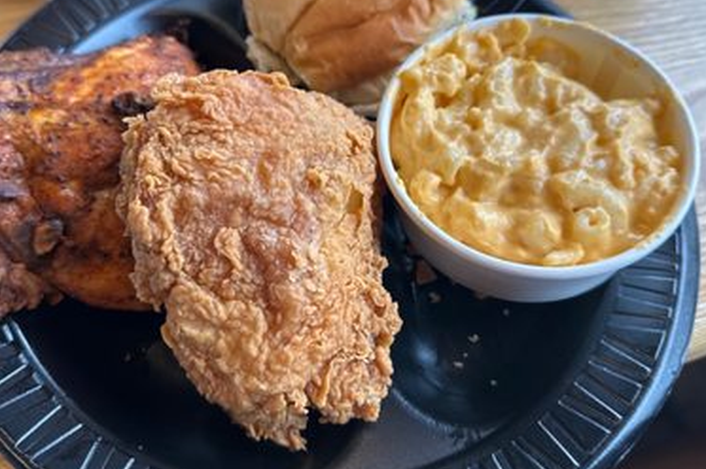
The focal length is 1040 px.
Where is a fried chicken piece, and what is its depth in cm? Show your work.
Pixel: (262, 246)
Edges: (205, 76), (303, 447)
Size in pixels = sqrt((303 - 205)**2 + (447 - 76)**2) = 384 px
Physical size ~ 10.8 cm
Depth = focal length * physical size / size in pixels = 1040 * 10.8 / 384 = 29.2 cm
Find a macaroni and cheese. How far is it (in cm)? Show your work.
Pixel: (530, 152)
Edges: (402, 91), (667, 216)
Size in pixels = sqrt((667 - 402)**2 + (216 - 91)**2) = 293 px
Physical size ~ 9.2 cm
Depth = focal length * physical size / size in pixels = 1040 * 9.2 / 293 = 32.7 cm
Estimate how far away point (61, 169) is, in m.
0.317
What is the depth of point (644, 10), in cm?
44.2
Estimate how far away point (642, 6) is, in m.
0.444
